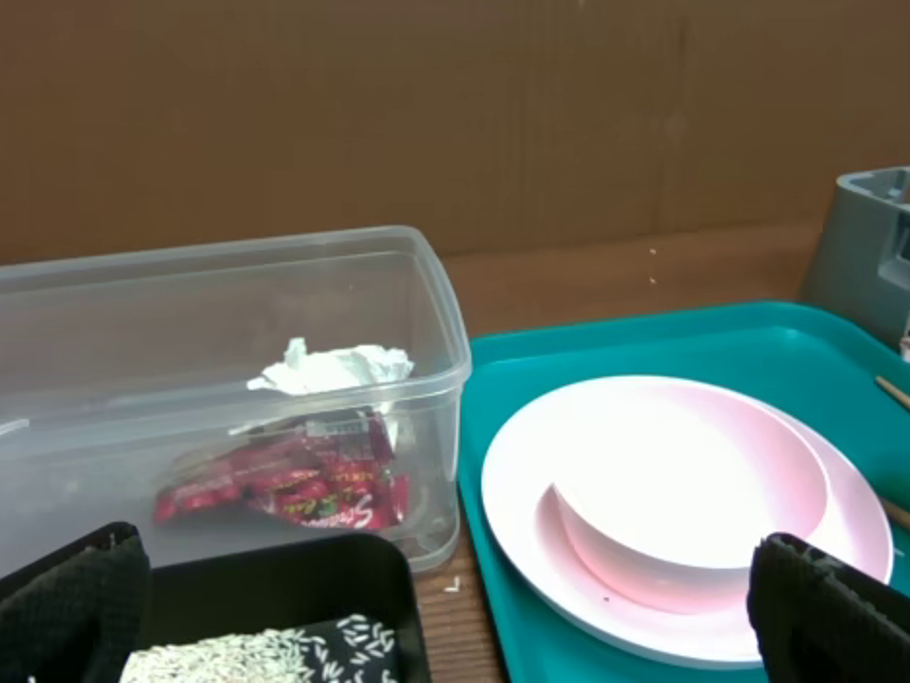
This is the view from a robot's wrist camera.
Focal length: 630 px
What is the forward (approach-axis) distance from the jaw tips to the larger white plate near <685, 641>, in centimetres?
~9.9 cm
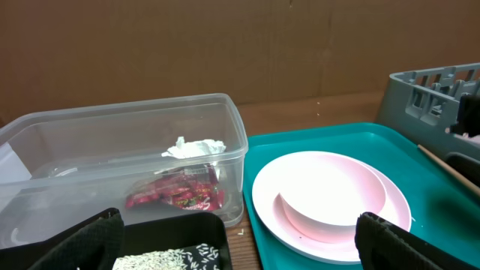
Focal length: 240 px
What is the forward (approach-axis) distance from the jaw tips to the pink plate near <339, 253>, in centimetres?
~9.8 cm
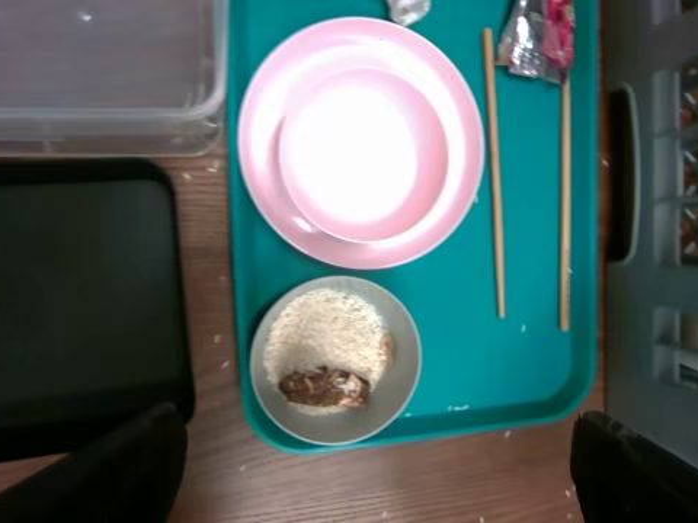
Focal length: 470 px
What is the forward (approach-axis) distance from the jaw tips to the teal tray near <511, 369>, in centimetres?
~26.1 cm
